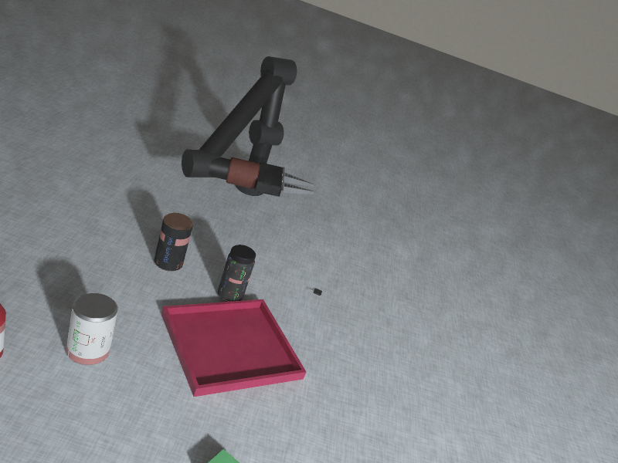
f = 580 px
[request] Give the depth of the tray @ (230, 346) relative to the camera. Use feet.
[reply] ~3.8 feet
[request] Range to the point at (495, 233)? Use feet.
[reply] ~6.9 feet
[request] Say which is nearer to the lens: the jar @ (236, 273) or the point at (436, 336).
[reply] the jar @ (236, 273)
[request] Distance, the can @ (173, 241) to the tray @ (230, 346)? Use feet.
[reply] ~0.9 feet
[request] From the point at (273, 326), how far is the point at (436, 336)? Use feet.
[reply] ~1.4 feet
